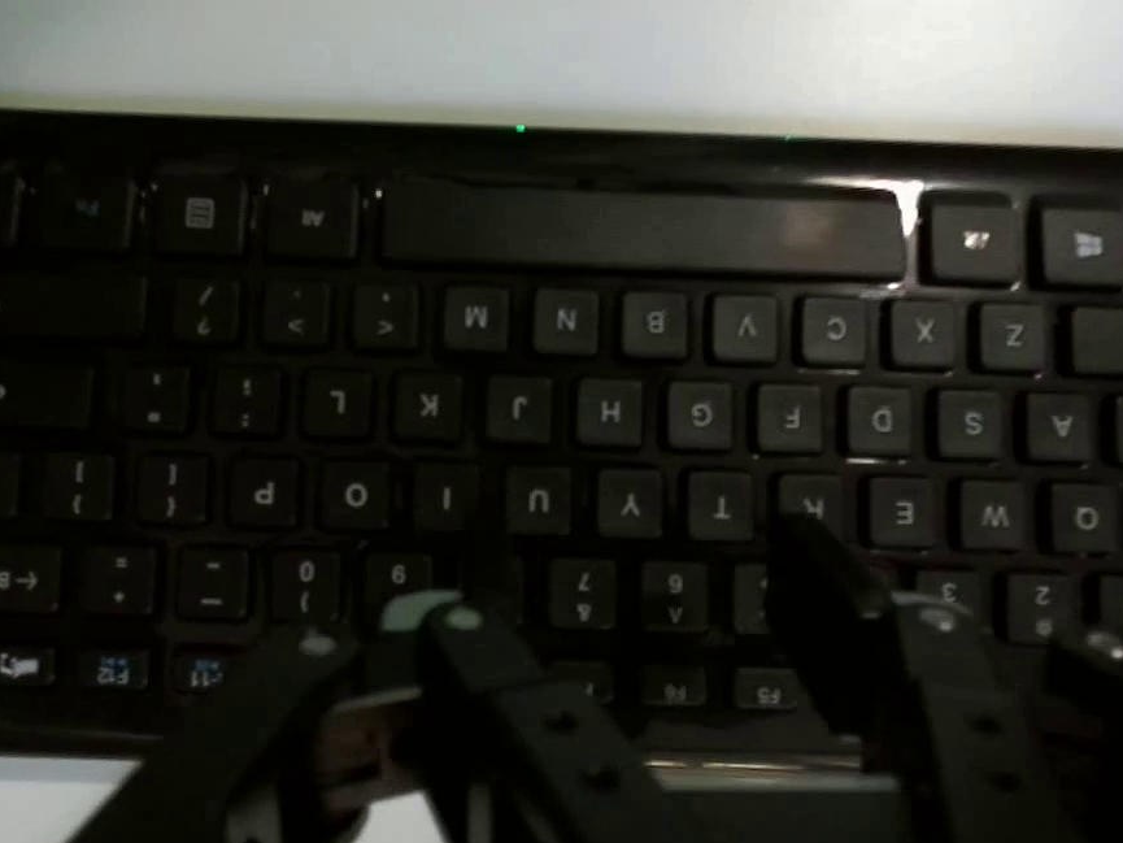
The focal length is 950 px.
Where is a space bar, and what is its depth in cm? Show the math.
Location: (643, 231)
Edges: (385, 219), (903, 241)
Size in the image = √((903 − 385)² + (241 − 219)²) = 518 px
Real size ≈ 10.9 cm
Depth = focal length × real size ÷ size in the image = 950 × 10.9 ÷ 518 = 20.0 cm
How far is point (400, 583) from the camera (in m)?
0.194
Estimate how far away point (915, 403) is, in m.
0.200
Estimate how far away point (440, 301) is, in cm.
20.1
